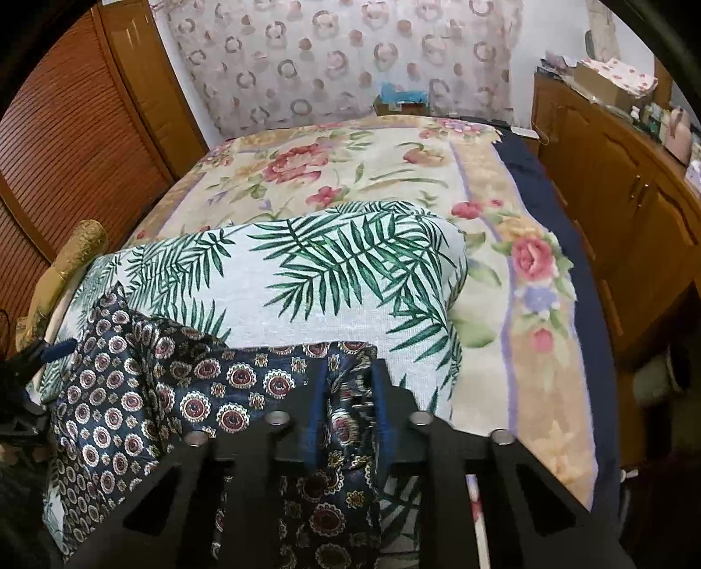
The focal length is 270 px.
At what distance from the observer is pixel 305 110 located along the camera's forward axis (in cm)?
154.9

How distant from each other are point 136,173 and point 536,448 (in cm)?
155.0

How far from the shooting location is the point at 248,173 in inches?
36.14

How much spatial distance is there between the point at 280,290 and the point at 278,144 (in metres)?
1.089

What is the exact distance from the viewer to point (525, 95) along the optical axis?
1092 mm

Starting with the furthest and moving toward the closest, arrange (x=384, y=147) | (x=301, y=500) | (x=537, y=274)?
(x=384, y=147)
(x=537, y=274)
(x=301, y=500)

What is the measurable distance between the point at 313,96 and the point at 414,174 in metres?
1.306

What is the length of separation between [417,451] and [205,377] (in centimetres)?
10.9

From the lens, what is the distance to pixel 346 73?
4.245ft

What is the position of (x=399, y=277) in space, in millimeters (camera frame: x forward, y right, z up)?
(162, 29, 12)

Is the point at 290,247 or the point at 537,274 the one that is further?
the point at 537,274

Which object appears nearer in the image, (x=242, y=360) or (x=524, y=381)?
(x=242, y=360)

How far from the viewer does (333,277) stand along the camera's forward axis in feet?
0.577

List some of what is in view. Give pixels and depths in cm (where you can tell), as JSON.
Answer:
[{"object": "gold bolster", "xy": [75, 258]}, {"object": "garment", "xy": [132, 385]}, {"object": "palm-leaf cover", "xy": [351, 271], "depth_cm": 17.4}]

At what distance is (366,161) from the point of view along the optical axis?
0.813m

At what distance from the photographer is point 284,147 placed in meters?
0.987

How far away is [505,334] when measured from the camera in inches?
16.13

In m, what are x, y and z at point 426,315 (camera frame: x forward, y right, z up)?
(0.146, 0.041, -0.010)
